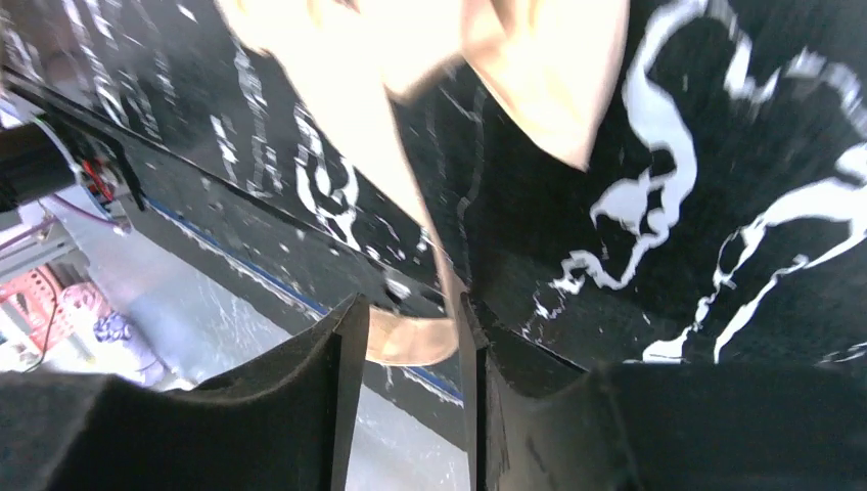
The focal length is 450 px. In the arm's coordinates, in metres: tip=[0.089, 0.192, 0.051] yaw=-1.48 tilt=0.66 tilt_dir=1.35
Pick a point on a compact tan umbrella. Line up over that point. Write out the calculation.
Compact tan umbrella: pixel (362, 53)
Spot straight below the gripper: (477, 238)
Error right in the picture ≈ -0.051 m
Error up in the picture ≈ 0.063 m
Picture right, in the arm's axes = (cos(yaw), sin(yaw)) = (cos(-1.48), sin(-1.48)) = (0.091, -0.996)
Picture up, in the arm's axes = (-sin(yaw), cos(yaw)) = (0.996, 0.091)
Move = error right × picture right + error up × picture up = -0.051 × (0.091, -0.996) + 0.063 × (0.996, 0.091) = (0.058, 0.057) m
New position = tip + move = (0.089, 0.192) + (0.058, 0.057) = (0.147, 0.249) m
Distance to move = √(0.058² + 0.057²) = 0.081 m
Lined up before the move (within 0.02 m)? 0.081 ≥ 0.02, so no
